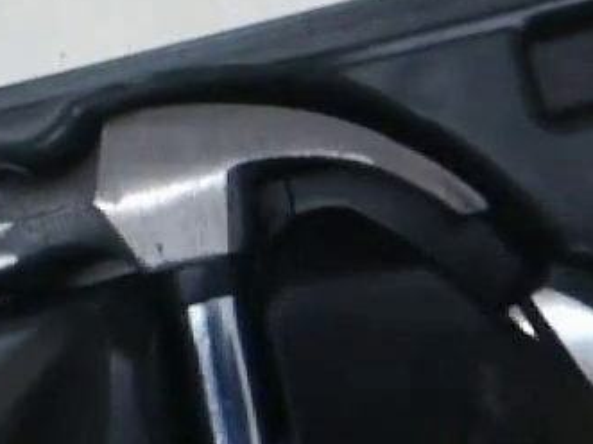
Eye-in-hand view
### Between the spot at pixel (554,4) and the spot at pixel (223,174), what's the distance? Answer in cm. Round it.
6 cm

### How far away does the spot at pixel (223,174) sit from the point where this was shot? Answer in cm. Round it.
15 cm

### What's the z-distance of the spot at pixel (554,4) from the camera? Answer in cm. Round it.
14 cm

